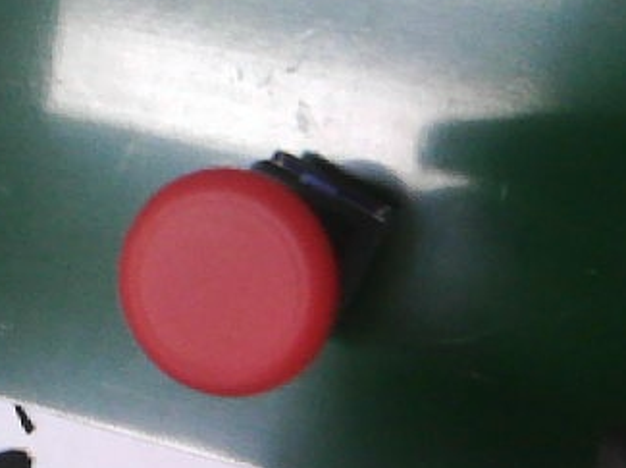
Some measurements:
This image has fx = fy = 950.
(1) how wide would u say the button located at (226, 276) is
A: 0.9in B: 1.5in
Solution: B: 1.5in
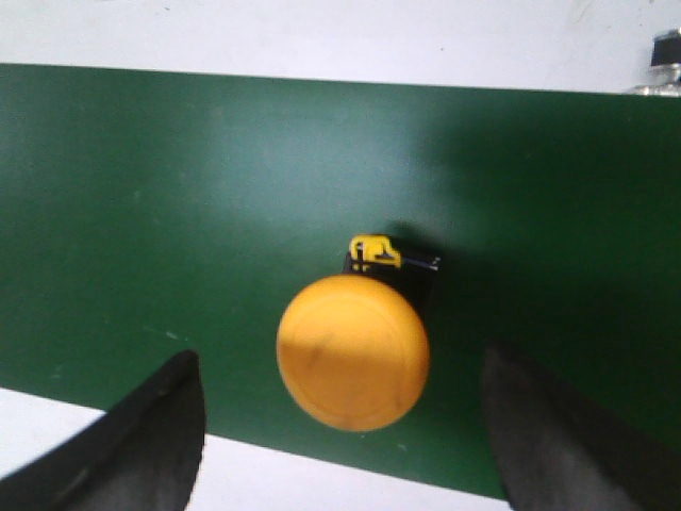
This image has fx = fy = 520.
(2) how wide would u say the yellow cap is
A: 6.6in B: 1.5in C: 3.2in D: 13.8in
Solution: B: 1.5in
